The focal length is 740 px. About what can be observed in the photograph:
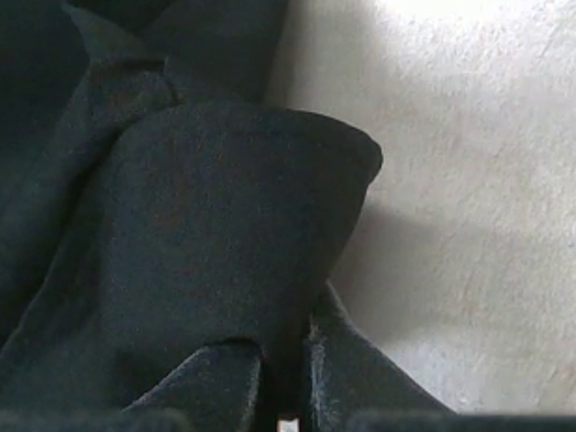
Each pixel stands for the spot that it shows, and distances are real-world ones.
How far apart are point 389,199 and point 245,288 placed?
6.5 centimetres

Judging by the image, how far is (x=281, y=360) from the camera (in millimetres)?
100

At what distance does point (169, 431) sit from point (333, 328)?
75 mm

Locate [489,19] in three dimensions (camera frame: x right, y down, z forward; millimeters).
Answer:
(44, -43, 159)

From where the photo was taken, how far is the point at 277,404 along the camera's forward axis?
0.082m

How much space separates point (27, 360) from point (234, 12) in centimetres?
10.6

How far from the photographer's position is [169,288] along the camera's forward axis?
0.124 metres

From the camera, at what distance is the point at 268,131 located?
0.127m

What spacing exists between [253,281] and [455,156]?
2.65 inches

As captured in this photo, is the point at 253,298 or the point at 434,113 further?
the point at 434,113

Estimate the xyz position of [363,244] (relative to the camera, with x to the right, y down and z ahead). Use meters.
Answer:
(0.018, 0.007, 0.176)

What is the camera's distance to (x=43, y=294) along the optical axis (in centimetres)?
18.9

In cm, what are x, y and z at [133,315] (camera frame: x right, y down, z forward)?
(-2.7, 1.7, 12.9)

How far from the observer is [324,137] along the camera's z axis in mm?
130

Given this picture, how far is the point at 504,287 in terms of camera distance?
0.516 feet

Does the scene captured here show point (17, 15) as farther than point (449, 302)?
Yes

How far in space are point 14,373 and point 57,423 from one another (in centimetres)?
17.6

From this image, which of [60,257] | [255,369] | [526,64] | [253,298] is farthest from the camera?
[60,257]

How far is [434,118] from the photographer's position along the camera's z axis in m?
0.166

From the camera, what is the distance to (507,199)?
0.157 m

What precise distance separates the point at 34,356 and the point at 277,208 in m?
0.103

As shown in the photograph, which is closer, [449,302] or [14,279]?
[449,302]

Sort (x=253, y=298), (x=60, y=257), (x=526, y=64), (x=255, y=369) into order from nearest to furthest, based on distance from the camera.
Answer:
(x=255, y=369)
(x=253, y=298)
(x=526, y=64)
(x=60, y=257)
